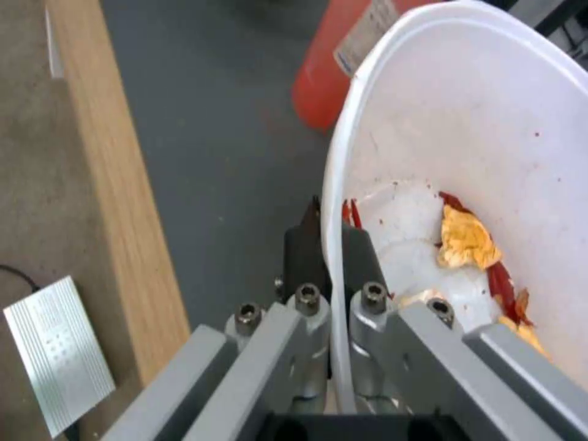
true distance the point at (x=413, y=52) to the point at (x=249, y=219) ... 174 mm.
the point at (x=413, y=52) depth (from camera) ... 160 mm.
which farther the point at (x=489, y=131) vs the point at (x=92, y=256) ... The point at (x=92, y=256).
direct distance the point at (x=530, y=145)–the point at (x=92, y=256) ... 1035 mm.
straight-line distance the point at (x=270, y=37) to the point at (x=463, y=42) ... 255 mm.
distance from camera to the point at (x=249, y=219) ... 279 mm.
